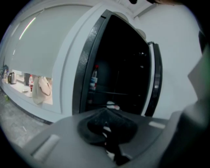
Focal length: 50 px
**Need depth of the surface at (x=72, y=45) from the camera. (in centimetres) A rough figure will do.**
approximately 37 cm

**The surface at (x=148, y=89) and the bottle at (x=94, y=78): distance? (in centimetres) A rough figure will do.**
approximately 37 cm

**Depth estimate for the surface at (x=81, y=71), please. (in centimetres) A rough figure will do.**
approximately 9 cm

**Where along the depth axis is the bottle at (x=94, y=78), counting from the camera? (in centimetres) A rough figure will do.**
approximately 36 cm

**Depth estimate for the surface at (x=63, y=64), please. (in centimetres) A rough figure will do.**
approximately 36 cm

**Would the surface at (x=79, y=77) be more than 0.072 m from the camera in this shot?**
yes

